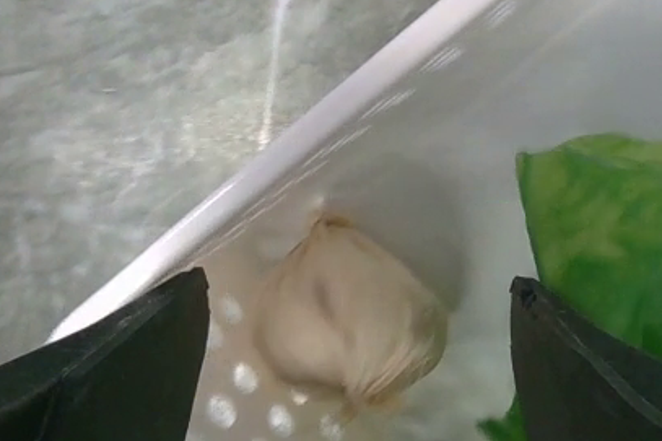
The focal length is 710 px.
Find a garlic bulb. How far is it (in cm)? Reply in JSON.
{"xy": [347, 313], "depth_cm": 17.1}
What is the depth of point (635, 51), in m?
0.19
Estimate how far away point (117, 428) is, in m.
0.10
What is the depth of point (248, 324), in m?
0.17
